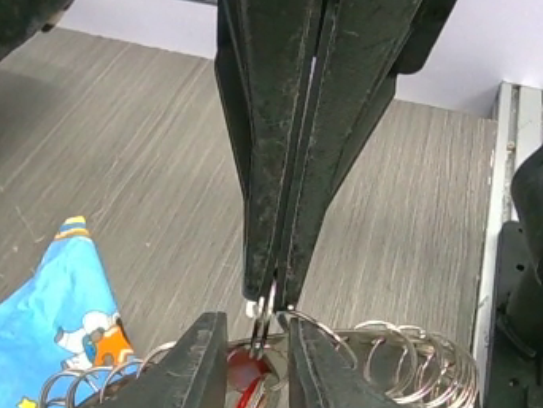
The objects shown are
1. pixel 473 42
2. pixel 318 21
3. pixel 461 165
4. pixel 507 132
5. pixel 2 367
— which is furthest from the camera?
pixel 473 42

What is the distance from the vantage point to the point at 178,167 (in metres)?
0.53

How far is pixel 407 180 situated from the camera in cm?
53.5

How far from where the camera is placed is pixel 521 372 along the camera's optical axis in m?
0.39

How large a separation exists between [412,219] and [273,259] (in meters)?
0.37

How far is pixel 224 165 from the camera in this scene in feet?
1.76

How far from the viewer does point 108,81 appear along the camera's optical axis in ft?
2.04

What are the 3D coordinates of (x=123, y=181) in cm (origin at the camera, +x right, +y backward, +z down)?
(-12.3, -51.6, -1.8)

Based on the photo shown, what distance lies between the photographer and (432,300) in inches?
17.34

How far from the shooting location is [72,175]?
51.9 cm

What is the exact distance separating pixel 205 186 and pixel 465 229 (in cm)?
21.3

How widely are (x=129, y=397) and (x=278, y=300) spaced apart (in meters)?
0.06

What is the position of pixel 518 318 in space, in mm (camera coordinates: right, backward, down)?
(158, -394, 73)

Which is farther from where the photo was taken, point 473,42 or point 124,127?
point 473,42

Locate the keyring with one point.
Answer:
[391,357]

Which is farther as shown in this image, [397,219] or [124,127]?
[124,127]

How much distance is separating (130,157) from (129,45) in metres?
0.19

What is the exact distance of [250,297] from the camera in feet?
0.48
